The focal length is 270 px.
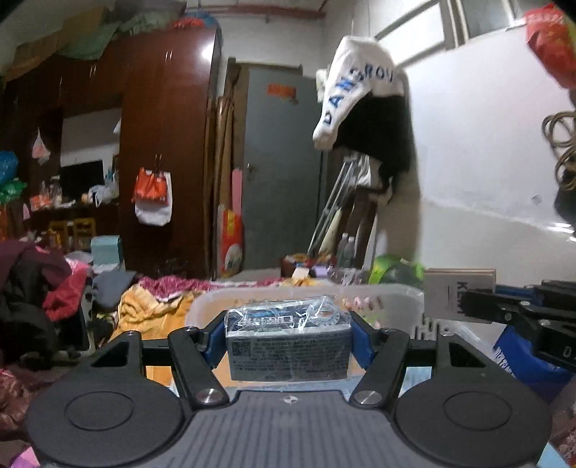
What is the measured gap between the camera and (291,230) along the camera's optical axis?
265.1 centimetres

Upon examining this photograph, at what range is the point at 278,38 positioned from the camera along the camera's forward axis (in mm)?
2199

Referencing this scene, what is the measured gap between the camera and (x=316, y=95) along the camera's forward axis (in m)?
2.29

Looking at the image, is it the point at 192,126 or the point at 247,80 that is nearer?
the point at 192,126

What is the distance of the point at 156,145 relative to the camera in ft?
6.22

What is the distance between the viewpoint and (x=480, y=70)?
0.60m

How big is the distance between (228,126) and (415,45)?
1.86 metres

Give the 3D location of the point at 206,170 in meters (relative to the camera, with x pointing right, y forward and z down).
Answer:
(-0.685, 2.111, -0.721)

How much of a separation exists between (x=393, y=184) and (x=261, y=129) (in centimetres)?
152.6

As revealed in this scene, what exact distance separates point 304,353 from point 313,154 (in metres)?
2.59

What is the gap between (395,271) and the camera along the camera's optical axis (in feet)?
2.68

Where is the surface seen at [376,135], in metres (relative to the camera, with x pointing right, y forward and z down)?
(0.385, 1.047, -0.526)

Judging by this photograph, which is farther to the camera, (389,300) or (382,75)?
(382,75)

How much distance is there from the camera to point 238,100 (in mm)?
2300

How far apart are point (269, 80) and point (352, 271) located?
199.0 cm

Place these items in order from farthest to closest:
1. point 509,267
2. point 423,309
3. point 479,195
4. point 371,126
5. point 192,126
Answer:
point 192,126
point 371,126
point 479,195
point 509,267
point 423,309

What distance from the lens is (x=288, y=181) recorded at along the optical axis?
2.52 metres

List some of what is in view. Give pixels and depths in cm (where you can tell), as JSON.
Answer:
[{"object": "white wall", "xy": [485, 179], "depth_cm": 69.7}, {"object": "blue bag", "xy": [521, 364]}, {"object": "white plastic basket", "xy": [381, 292], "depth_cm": 34.0}, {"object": "plastic-wrapped grey box", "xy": [288, 345], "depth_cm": 12.3}, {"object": "grey door", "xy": [281, 172], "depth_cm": 248.0}, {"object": "brown wardrobe", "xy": [162, 143], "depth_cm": 190.1}]
